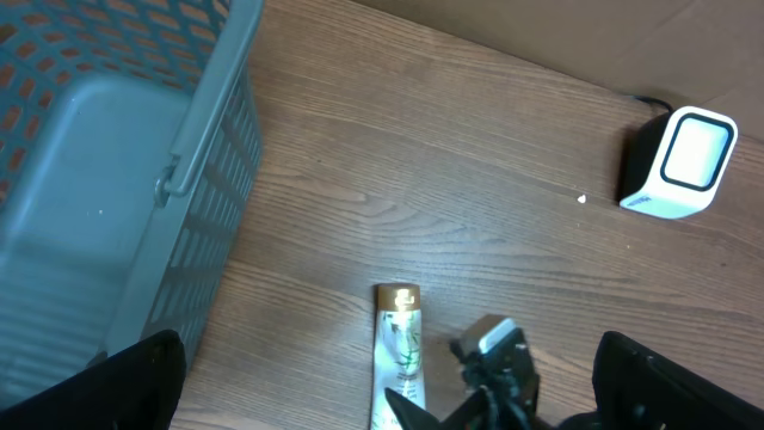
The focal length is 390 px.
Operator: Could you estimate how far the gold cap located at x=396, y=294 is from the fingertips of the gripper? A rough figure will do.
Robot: 34 centimeters
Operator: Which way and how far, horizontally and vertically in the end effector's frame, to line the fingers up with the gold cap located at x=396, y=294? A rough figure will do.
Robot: 1 centimeter right; 19 centimeters down
